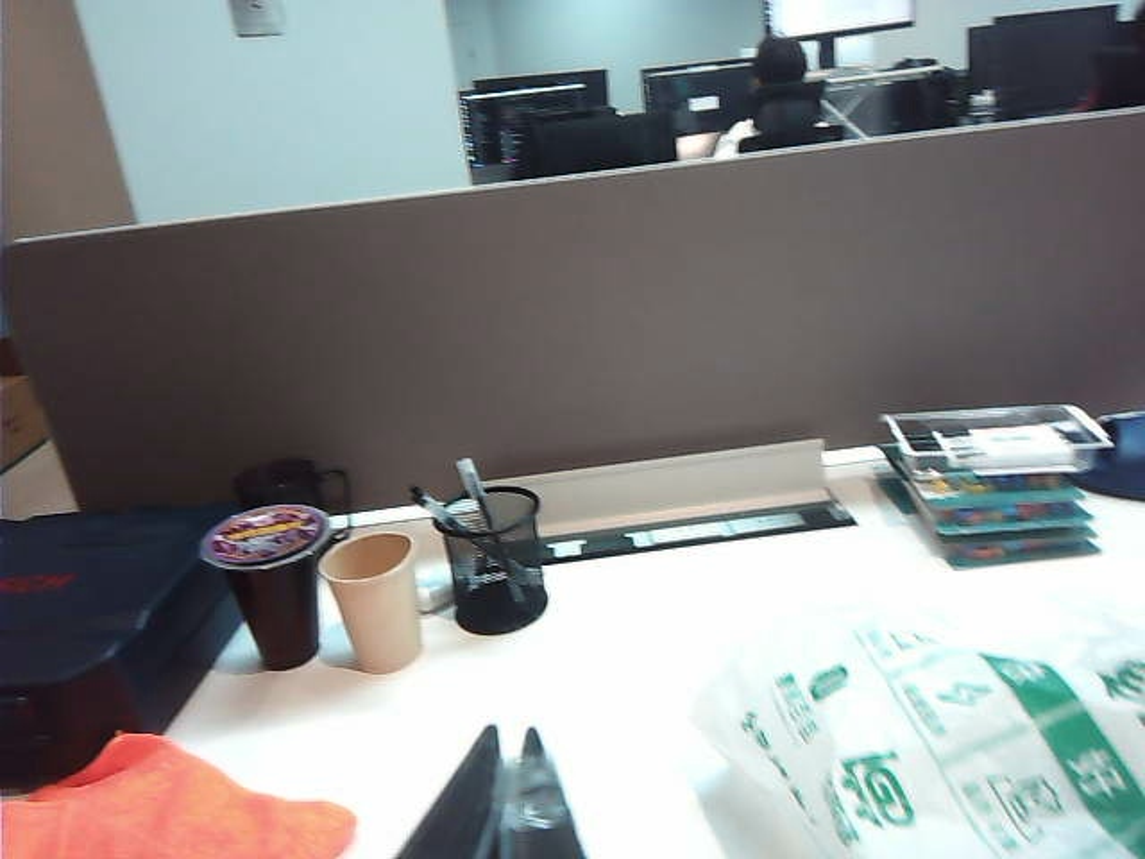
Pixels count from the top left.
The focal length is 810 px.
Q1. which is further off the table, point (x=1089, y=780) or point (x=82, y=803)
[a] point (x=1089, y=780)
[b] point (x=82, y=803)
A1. a

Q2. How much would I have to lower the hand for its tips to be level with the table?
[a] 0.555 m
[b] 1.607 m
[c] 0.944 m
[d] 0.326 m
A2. d

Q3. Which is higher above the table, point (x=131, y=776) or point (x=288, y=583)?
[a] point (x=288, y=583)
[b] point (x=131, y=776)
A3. a

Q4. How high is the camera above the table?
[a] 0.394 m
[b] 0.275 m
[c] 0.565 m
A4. a

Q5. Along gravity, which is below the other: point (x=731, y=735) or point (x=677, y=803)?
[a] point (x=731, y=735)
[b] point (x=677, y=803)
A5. b

